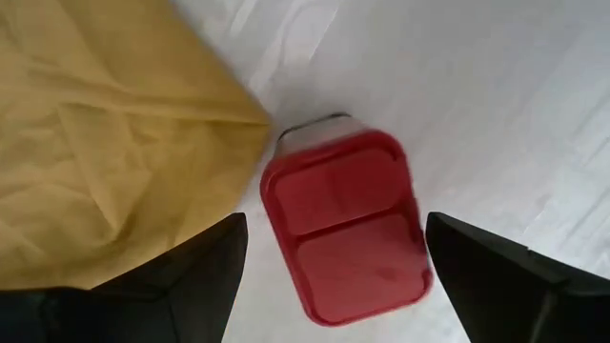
**Question:** Say whether pixel [581, 60] sits closer to the lens than the lid at [344, 224] does. (Y/N)
**Answer:** N

**Question:** Let me know the depth of pixel [301, 36]. In cm, please.
**Answer:** 16.6

**Question:** Using depth, how far is pixel [121, 30] from pixel [581, 60], in cm?
**Answer:** 24.3

**Question:** Kindly provide the distance between the lid at [344, 224] and pixel [133, 194]. In cm, please.
**Answer:** 12.3

